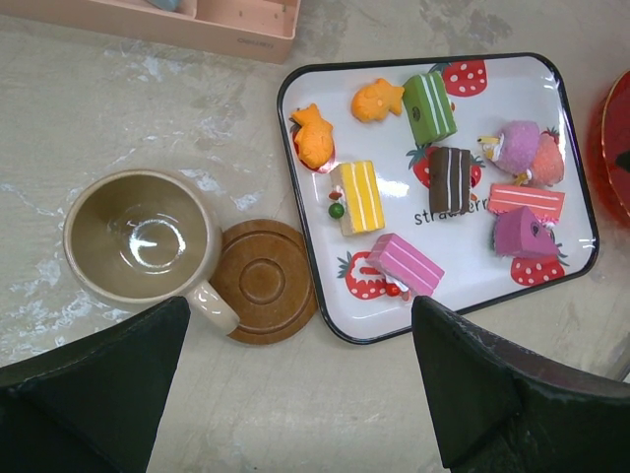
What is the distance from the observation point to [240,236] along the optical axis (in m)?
0.334

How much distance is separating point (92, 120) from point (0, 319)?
17.0 cm

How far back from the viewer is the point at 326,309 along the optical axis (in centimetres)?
34.6

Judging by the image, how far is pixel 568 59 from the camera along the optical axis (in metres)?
0.481

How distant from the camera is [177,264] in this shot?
314mm

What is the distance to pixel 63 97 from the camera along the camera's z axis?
30.9cm

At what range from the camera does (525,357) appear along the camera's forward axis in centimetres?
8.6

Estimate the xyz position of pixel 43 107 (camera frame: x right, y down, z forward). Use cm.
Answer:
(-22.2, -10.6, 30.4)

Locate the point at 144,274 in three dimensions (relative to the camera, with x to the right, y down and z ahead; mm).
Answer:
(-143, 28, 309)

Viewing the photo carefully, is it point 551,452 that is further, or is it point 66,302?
point 66,302

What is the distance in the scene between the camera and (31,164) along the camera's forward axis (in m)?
0.299

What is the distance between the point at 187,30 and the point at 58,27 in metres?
0.105

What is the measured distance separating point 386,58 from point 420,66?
37mm

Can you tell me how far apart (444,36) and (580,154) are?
8.43 inches

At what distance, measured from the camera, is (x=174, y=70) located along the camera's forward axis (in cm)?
33.7

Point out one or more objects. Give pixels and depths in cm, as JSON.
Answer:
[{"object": "mug", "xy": [143, 236], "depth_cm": 31.1}]

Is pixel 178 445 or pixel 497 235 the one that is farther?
pixel 497 235

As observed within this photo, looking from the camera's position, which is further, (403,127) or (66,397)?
(403,127)
